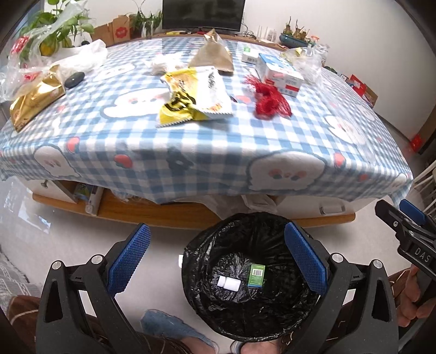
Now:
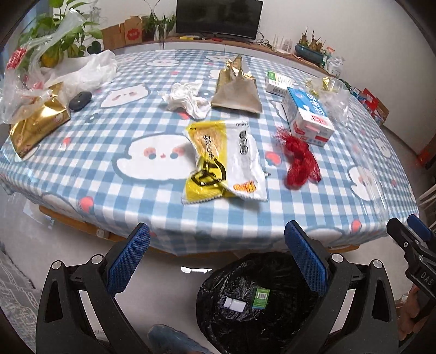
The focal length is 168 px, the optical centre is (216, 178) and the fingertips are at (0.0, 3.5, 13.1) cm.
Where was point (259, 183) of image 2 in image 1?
[224, 104]
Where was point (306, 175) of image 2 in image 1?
[274, 106]
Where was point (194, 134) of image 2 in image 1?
[170, 79]
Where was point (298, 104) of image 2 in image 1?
[267, 61]
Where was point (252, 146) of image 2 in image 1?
[219, 80]
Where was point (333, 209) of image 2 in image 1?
[310, 140]
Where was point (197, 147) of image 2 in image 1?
[171, 86]
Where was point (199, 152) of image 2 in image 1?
[173, 89]
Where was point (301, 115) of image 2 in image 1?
[268, 67]
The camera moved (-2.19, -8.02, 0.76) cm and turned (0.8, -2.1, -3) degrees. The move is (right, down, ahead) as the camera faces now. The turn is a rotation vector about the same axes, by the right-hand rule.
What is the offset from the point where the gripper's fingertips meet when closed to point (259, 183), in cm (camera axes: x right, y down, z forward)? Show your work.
Same point in image 1: (224, 104)
Lens distortion: too large to triangulate
Depth: about 15.7 cm
Right of the camera = (x - centre x) * depth / focal length = (259 - 216) * 15.7 / 168 = 4.0 cm
Down from the camera = (y - centre y) * depth / focal length = (183 - 178) * 15.7 / 168 = 0.5 cm
Offset = (right, down, depth) - fingertips = (4.0, 0.5, 15.7) - (0.0, 3.5, 13.1) = (4.0, -3.0, 2.6) cm
Between the fingers? no
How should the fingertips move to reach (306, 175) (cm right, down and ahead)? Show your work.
Same point in image 1: (274, 106)
Lens distortion: too large to triangulate
Depth: about 17.9 cm
Right of the camera: about 10.8 cm
Down from the camera: about -0.4 cm
Offset = (right, down, depth) - fingertips = (10.8, -0.4, 17.9) - (0.0, 3.5, 13.1) = (10.8, -3.9, 4.8) cm
Between the fingers? no
